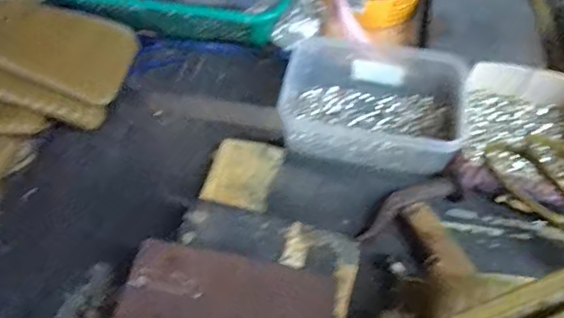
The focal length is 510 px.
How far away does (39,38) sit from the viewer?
573 millimetres

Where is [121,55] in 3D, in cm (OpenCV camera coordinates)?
(-19.2, -12.5, 61.5)

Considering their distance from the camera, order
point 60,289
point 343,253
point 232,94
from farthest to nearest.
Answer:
point 232,94, point 60,289, point 343,253

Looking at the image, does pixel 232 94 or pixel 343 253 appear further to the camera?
pixel 232 94

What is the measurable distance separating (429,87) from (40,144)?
1.534 ft

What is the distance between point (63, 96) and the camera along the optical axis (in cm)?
57.6

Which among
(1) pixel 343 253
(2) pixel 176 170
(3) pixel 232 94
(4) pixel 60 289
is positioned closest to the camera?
(1) pixel 343 253

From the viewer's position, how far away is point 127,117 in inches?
24.98

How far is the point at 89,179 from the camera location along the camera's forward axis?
58.3 cm

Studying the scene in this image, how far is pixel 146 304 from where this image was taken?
0.428 metres

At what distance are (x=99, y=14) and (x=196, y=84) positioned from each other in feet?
0.516

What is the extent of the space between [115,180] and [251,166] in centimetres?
15.7

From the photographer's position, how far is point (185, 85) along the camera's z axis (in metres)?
0.670

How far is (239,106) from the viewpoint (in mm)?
647

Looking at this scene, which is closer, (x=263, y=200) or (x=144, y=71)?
(x=263, y=200)

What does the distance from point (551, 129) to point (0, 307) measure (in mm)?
622

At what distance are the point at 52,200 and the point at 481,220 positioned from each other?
465 mm

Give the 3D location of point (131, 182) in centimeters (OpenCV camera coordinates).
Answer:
(-17.0, 2.7, 57.9)

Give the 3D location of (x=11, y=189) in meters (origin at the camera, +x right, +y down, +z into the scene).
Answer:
(-0.303, 0.034, 0.573)

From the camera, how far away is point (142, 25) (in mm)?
686

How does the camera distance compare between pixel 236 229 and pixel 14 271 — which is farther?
pixel 14 271

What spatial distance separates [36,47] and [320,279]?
400 millimetres

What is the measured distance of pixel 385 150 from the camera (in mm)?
584
